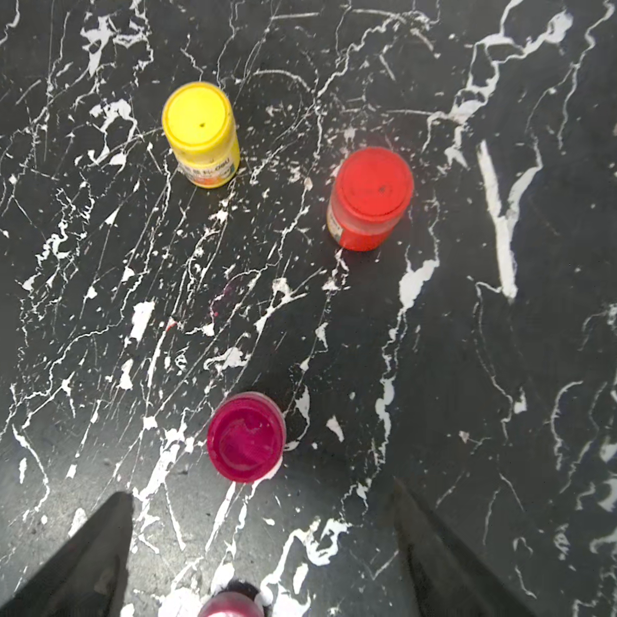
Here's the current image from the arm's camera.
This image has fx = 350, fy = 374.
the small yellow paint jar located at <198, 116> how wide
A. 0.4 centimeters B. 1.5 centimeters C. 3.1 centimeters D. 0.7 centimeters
C
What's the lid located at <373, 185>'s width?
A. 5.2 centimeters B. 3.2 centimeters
B
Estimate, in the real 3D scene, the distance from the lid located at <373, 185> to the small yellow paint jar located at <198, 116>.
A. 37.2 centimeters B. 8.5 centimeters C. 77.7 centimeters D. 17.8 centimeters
B
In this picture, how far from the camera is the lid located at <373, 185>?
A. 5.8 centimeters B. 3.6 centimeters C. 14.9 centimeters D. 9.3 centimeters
C
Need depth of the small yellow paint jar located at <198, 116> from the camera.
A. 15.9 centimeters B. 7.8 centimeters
A
